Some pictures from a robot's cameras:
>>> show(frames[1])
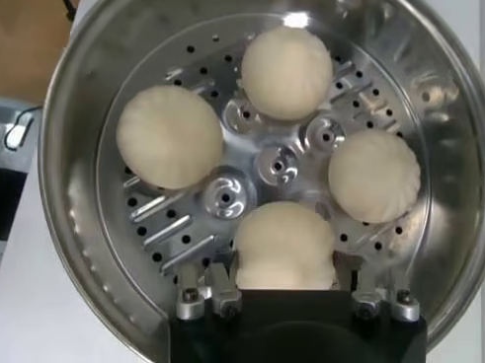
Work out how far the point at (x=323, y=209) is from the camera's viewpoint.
10.4 inches
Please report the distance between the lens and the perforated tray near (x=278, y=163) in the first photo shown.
10.5 inches
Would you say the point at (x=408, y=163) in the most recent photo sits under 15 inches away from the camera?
yes
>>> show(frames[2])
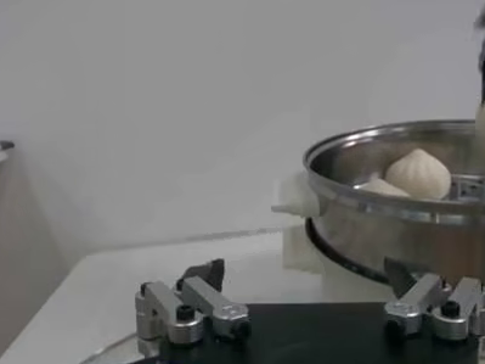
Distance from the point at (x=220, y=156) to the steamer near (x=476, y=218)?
20.4 inches
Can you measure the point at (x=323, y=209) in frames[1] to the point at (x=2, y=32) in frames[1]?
56.8 inches
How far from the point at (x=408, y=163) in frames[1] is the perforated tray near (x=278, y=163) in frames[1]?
3.9 inches
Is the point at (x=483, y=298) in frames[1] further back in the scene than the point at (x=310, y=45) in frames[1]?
yes
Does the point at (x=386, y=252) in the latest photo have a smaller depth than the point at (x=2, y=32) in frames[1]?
yes
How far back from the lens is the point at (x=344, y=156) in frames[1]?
9.6 inches
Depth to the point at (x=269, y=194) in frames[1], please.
10.3 inches
